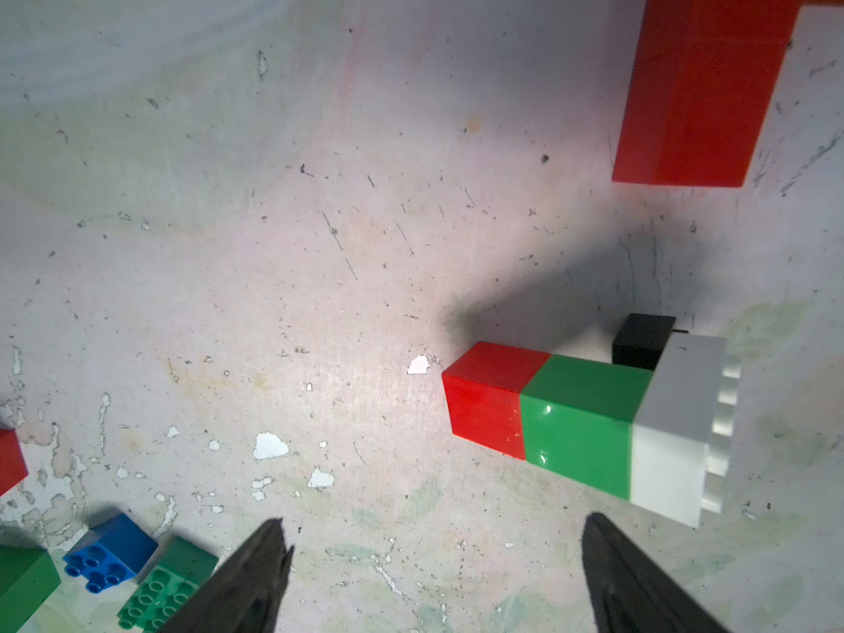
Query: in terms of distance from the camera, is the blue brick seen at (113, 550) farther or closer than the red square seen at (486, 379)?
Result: farther
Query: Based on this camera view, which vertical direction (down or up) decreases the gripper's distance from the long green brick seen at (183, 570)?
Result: down
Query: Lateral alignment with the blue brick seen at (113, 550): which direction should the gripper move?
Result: left
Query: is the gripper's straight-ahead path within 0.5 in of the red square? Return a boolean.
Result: false
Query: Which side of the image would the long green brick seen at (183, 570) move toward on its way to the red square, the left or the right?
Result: right
